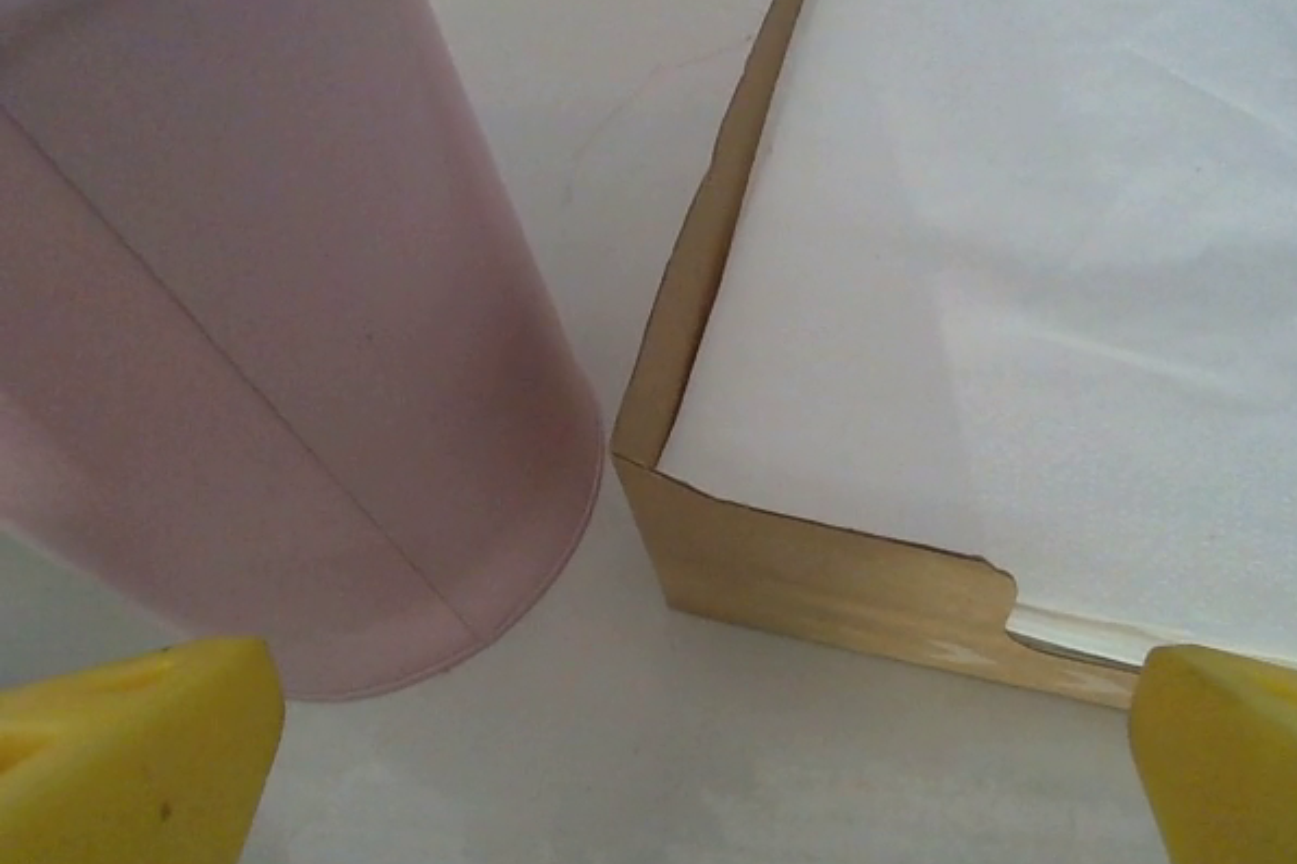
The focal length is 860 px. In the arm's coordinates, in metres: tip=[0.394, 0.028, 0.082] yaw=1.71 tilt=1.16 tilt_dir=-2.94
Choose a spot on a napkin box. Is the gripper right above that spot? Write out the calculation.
Napkin box: pixel (871, 562)
Where the gripper would land: (754, 825)
Gap right in the image ≈ 0.022 m
Gap up in the image ≈ 0.024 m
Image right, in the arm's axes = (cos(yaw), sin(yaw)) = (cos(1.71), sin(1.71)) = (-0.139, 0.990)
Image up, in the arm's axes = (-sin(yaw), cos(yaw)) = (-0.990, -0.139)
Move = gap right × image right + gap up × image up = 0.022 × (-0.139, 0.990) + 0.024 × (-0.990, -0.139) = (-0.027, 0.018) m
Goal = tip + move = (0.394, 0.028) + (-0.027, 0.018) = (0.367, 0.046) m
Distance to move = √((-0.027)² + 0.018²) = 0.032 m
Lined up (within 0.02 m)? 0.032 ≥ 0.02, so no
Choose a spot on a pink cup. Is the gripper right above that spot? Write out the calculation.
Pink cup: pixel (242, 292)
Where the gripper would land: (754, 825)
Gap right in the image ≈ -0.050 m
Gap up in the image ≈ 0.036 m
Image right, in the arm's axes = (cos(yaw), sin(yaw)) = (cos(1.71), sin(1.71)) = (-0.139, 0.990)
Image up, in the arm's axes = (-sin(yaw), cos(yaw)) = (-0.990, -0.139)
Move = gap right × image right + gap up × image up = -0.050 × (-0.139, 0.990) + 0.036 × (-0.990, -0.139) = (-0.029, -0.055) m
Goal = tip + move = (0.394, 0.028) + (-0.029, -0.055) = (0.365, -0.027) m
Distance to move = √((-0.029)² + (-0.055)²) = 0.062 m
Lined up (within 0.02 m)? 0.062 ≥ 0.02, so no
